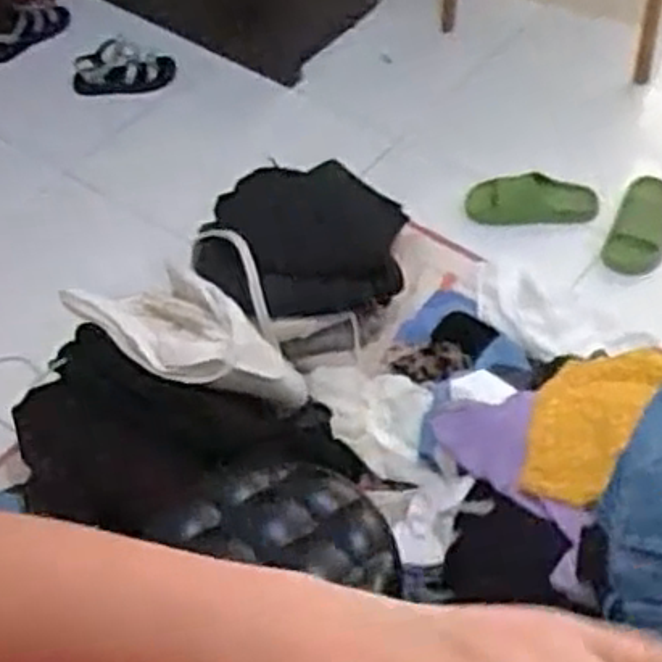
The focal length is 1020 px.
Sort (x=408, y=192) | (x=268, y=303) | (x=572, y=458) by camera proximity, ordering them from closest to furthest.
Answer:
(x=572, y=458)
(x=268, y=303)
(x=408, y=192)

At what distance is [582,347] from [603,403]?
1.156 feet

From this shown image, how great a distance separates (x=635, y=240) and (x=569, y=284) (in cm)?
14.1

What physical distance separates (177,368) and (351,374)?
1.230 ft

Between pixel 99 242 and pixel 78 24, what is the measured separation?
562 mm

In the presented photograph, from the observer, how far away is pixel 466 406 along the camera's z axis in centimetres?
147.8

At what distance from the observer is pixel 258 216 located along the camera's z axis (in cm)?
171.0

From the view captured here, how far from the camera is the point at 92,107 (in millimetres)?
2093

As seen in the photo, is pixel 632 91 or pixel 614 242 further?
pixel 632 91

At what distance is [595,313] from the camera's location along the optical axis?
173.4 cm

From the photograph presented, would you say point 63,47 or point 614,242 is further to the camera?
point 63,47

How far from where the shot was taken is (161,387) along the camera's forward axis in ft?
4.86

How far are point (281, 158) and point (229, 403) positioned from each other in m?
0.67

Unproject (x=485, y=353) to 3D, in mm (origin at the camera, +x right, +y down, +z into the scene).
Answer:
(252, 37, 1653)

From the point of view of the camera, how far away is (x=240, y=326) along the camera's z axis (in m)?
1.50

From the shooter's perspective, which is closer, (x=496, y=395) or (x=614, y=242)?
(x=496, y=395)

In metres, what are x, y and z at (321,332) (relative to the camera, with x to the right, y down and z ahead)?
(-0.015, 0.003, 1.621)

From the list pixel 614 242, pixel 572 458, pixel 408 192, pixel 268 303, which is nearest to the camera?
pixel 572 458

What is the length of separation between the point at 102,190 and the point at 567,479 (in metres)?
1.15

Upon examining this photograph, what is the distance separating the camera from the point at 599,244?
1.86 meters

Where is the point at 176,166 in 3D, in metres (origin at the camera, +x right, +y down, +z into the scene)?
(-0.306, -0.325, 2.025)

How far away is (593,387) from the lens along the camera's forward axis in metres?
1.35

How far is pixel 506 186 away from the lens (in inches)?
74.47
